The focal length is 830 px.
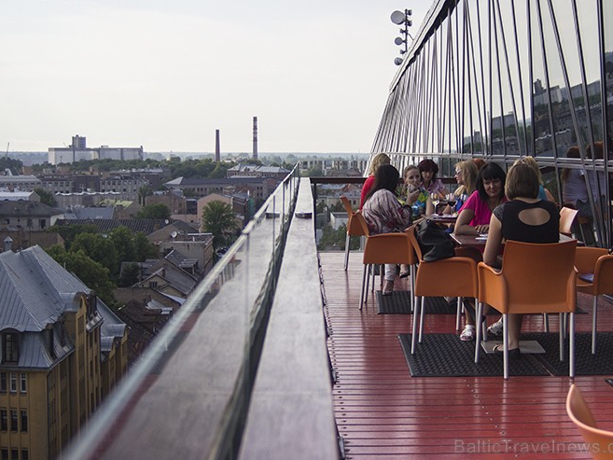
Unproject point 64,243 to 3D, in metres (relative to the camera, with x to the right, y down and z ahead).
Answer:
(-21.65, 1.17, 74.81)

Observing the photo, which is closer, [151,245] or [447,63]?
[447,63]

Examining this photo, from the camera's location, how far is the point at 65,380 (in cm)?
5058

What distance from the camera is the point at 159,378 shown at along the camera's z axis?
1.27 m

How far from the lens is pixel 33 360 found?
49.3m

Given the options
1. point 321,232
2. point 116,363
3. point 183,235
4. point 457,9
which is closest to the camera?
point 321,232

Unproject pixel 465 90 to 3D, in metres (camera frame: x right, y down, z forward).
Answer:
(2.76, -2.42, 14.45)

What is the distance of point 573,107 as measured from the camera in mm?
8221

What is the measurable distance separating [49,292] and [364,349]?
2040 inches

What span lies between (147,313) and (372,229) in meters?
43.1

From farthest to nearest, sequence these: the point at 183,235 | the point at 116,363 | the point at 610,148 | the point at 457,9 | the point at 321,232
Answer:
1. the point at 183,235
2. the point at 116,363
3. the point at 457,9
4. the point at 321,232
5. the point at 610,148

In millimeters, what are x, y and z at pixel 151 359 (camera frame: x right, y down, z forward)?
(-236, 198, 1273)

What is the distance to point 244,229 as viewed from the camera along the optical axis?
12.2 feet

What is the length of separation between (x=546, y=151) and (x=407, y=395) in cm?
518

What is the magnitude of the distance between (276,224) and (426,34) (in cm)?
1515

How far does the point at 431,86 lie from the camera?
63.8 ft

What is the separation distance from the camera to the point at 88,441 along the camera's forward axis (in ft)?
3.00

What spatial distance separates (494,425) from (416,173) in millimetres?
5023

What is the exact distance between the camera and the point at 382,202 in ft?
24.9

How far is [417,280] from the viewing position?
5549 mm

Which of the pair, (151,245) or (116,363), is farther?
(151,245)

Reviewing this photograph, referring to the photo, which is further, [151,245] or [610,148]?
[151,245]

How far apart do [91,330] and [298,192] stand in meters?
42.1
